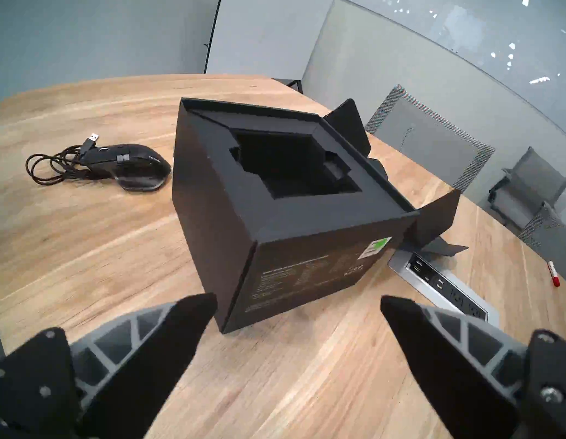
From where the camera sits, does pixel x=537, y=153 lie nearer than pixel x=382, y=49?
Answer: Yep.
State how much farther from the camera pixel x=529, y=109 is than pixel x=242, y=182. In m, please.
Answer: Approx. 1.49 m.
What's the z-distance of pixel x=257, y=55 from the camera? In m, please.
Answer: Approx. 2.18 m.
